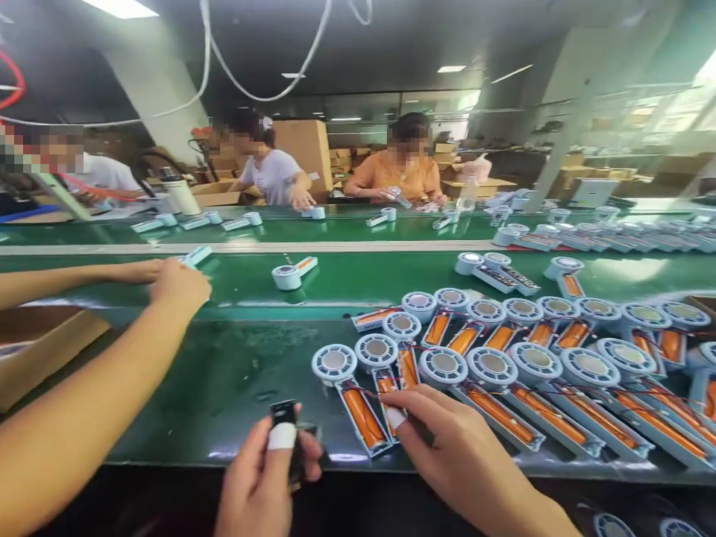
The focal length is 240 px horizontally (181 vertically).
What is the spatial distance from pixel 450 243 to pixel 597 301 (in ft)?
1.484

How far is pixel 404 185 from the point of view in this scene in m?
1.254

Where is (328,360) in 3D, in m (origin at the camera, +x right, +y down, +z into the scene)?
(-0.038, 0.161, 0.312)

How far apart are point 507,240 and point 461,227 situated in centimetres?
49.2

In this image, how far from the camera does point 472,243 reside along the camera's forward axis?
0.788 metres

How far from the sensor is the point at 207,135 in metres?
4.995

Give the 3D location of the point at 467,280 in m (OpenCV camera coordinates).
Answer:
(0.303, 0.042, 0.643)

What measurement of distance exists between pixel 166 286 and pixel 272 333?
7.79 inches

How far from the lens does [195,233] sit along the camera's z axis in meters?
1.044

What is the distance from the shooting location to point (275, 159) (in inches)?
50.71

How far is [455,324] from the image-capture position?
41.0 centimetres

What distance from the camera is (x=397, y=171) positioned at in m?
1.239

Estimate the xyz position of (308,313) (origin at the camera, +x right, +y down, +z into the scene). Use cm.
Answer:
(-9.9, 12.2, 48.2)

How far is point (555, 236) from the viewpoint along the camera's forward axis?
27.99 inches

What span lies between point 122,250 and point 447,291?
1.049 metres

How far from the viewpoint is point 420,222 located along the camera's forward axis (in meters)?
1.739

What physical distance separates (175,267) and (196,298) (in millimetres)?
86

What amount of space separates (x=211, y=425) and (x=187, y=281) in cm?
28.6
